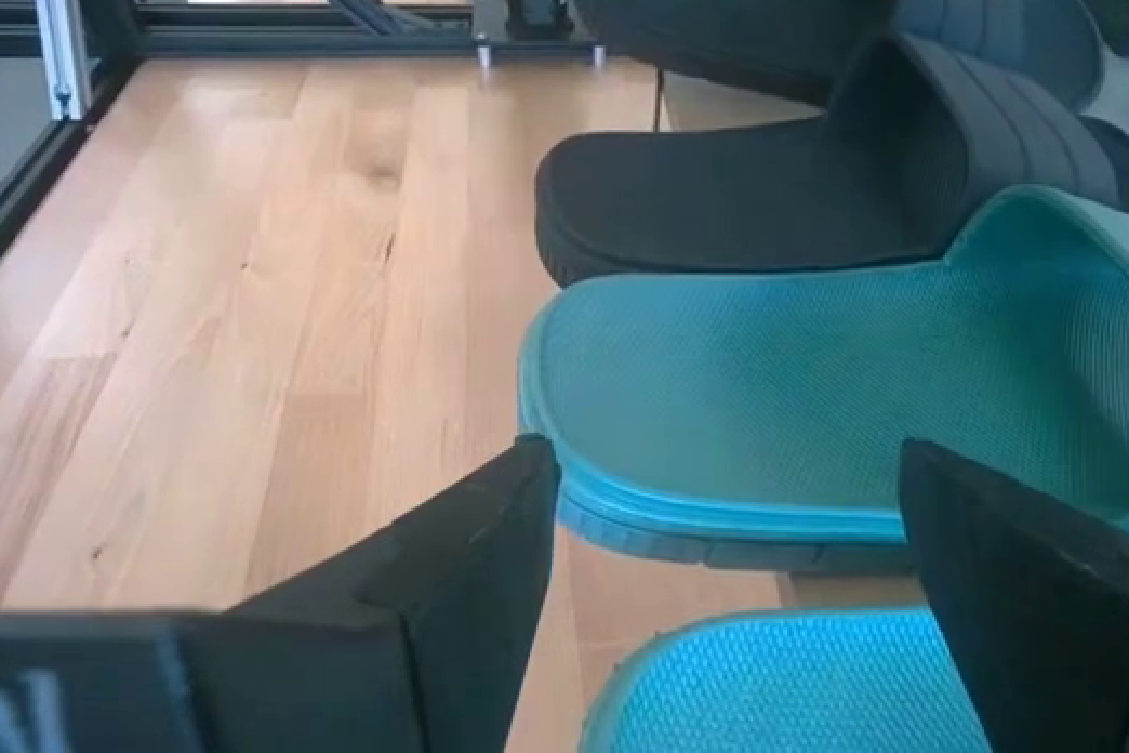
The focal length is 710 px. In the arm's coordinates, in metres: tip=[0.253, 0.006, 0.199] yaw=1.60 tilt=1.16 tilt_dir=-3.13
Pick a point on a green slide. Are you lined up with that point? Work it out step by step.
Green slide: pixel (848, 407)
Spot straight below the gripper: (714, 613)
Error right in the image ~ 0.036 m
Error up in the image ~ 0.054 m
Image right, in the arm's axes = (cos(yaw), sin(yaw)) = (cos(1.60), sin(1.60)) = (-0.029, 1.000)
Image up, in the arm's axes = (-sin(yaw), cos(yaw)) = (-1.000, -0.029)
Move = error right * image right + error up * image up = 0.036 * (-0.029, 1.000) + 0.054 * (-1.000, -0.029) = (-0.055, 0.034) m
Goal = tip + move = (0.253, 0.006) + (-0.055, 0.034) = (0.198, 0.040) m
Distance to move = sqrt((-0.055)**2 + 0.034**2) = 0.065 m
Lined up (within 0.02 m)? 0.065 >= 0.02, so no
